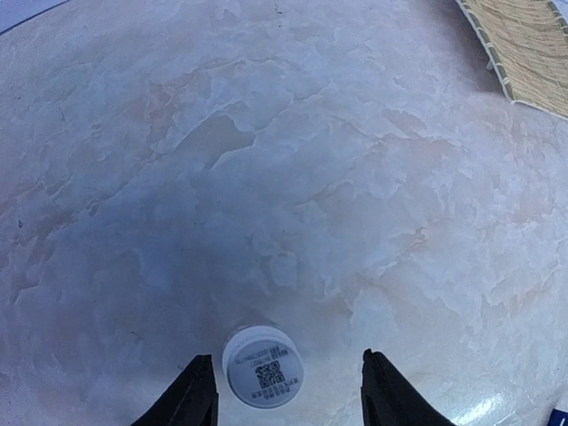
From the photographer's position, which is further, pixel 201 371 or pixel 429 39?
pixel 429 39

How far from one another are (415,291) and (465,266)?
0.04 metres

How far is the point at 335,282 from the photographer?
0.15 meters

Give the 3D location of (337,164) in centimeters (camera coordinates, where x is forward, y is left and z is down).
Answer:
(16.6, -2.8, -2.6)

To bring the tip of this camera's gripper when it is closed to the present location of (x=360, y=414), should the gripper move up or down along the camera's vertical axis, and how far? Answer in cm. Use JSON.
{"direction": "down", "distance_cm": 5.1}

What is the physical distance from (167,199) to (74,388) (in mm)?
121

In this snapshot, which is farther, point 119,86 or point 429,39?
point 429,39

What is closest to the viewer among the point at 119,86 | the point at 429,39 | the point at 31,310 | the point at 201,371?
the point at 201,371

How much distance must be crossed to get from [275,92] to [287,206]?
7.0cm

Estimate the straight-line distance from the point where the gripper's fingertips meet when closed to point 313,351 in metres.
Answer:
0.05

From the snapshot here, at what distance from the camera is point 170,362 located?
135mm

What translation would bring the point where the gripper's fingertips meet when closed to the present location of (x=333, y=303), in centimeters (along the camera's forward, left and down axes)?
(5.3, -2.2, -0.7)

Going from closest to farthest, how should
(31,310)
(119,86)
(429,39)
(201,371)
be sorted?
(201,371) → (31,310) → (119,86) → (429,39)

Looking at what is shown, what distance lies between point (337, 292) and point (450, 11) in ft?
0.84

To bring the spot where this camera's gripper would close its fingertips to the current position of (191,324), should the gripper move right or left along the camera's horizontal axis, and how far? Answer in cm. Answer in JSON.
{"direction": "left", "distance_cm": 4.7}

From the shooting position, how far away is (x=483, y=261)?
0.16 m

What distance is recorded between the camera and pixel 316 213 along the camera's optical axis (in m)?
0.16

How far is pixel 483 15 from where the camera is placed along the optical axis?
20.3 centimetres

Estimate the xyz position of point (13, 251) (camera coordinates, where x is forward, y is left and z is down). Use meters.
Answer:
(0.142, 0.168, 0.024)

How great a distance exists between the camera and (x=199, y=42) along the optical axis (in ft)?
0.60

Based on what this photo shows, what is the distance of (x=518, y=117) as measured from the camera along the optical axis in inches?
7.32

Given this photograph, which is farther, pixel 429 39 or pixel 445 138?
pixel 429 39

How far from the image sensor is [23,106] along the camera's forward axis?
16.7 centimetres

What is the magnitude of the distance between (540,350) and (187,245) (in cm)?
22.8

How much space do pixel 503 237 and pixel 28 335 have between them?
0.29 metres

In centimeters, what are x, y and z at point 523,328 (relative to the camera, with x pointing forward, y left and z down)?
(14.7, -14.9, 7.2)

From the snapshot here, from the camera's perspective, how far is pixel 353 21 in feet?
0.64
